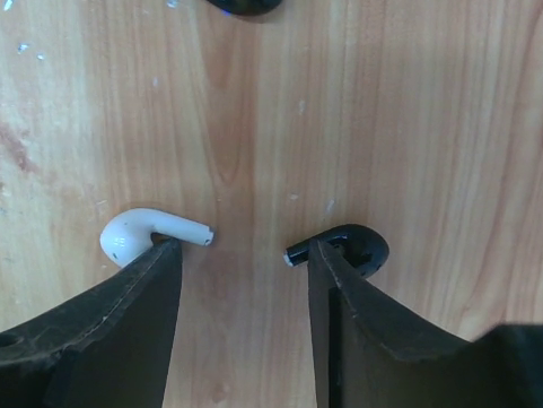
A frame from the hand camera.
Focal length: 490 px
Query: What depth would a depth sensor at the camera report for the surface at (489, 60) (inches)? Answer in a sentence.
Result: The surface at (489, 60) has a depth from the camera of 5.5 inches.
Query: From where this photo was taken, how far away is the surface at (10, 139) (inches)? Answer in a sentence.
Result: From where the picture was taken, the surface at (10, 139) is about 5.1 inches away.
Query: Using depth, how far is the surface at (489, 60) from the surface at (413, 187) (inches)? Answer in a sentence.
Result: The estimated distance from the surface at (413, 187) to the surface at (489, 60) is 1.7 inches.
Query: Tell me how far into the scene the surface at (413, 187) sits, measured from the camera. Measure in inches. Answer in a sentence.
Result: Relative to the camera, the surface at (413, 187) sits at a depth of 6.1 inches.
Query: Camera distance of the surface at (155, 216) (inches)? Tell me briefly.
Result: The surface at (155, 216) is at a depth of 5.7 inches.
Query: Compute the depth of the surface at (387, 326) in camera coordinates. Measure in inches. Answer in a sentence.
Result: The camera is separated from the surface at (387, 326) by 3.2 inches.
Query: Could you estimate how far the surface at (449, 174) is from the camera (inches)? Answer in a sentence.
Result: By my estimate, the surface at (449, 174) is 6.1 inches from the camera.
